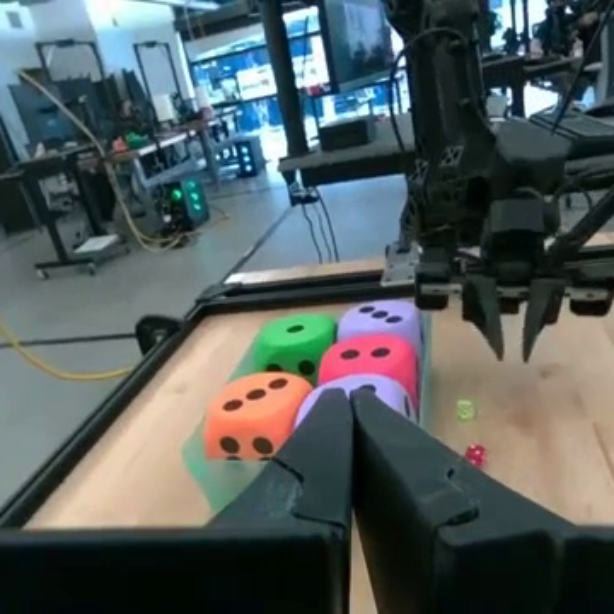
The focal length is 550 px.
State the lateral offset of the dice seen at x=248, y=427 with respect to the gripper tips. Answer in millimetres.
left by 48 millimetres
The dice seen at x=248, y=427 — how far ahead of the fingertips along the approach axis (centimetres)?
approx. 27.0 centimetres
